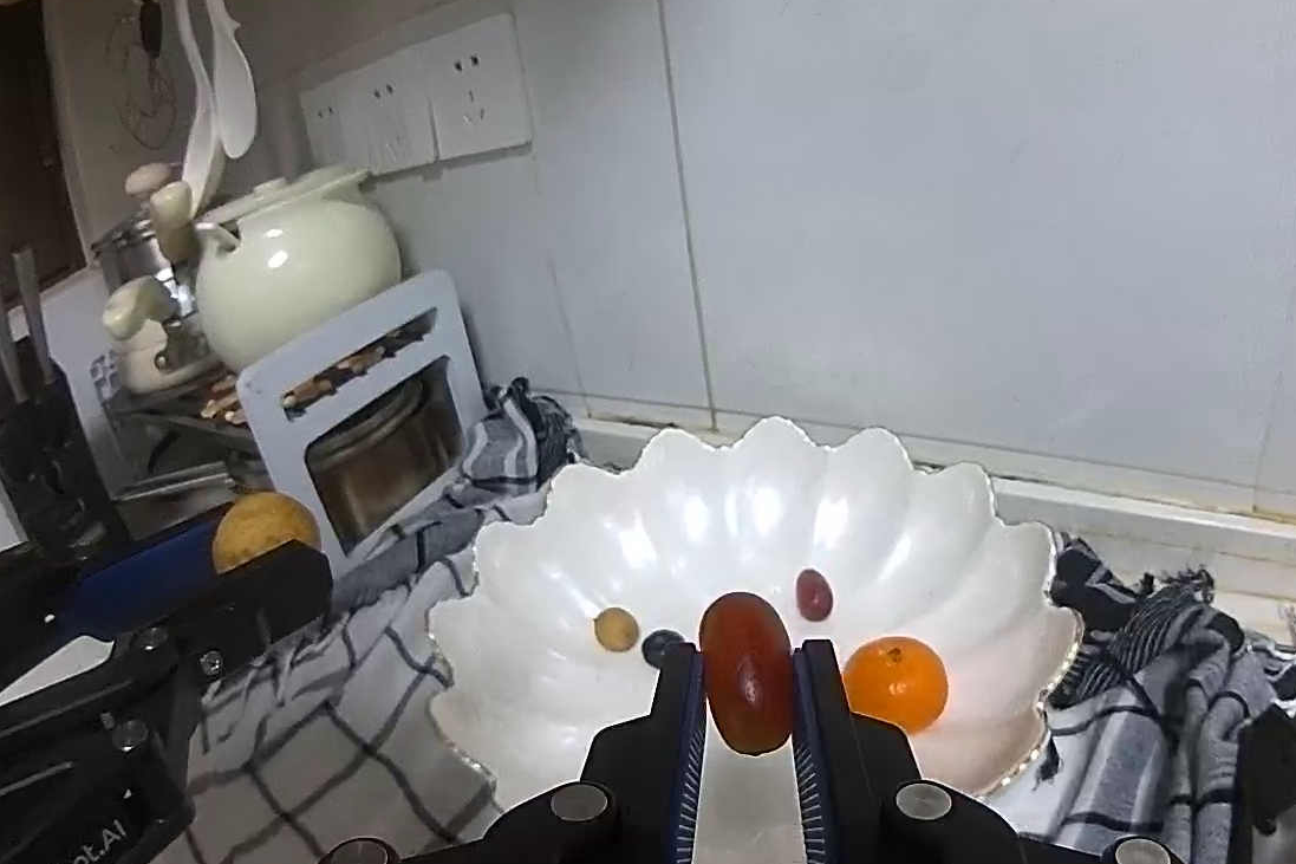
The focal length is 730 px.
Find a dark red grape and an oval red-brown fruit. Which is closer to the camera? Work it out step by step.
Dark red grape: pixel (814, 593), depth ≈ 36.6 cm
Oval red-brown fruit: pixel (746, 670), depth ≈ 11.8 cm
Comparison: 11.8 < 36.6
Answer: oval red-brown fruit
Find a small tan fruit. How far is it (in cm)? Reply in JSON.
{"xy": [616, 631], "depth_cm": 35.6}
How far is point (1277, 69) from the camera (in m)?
0.226
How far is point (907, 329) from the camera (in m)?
0.383
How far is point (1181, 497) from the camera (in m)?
0.356
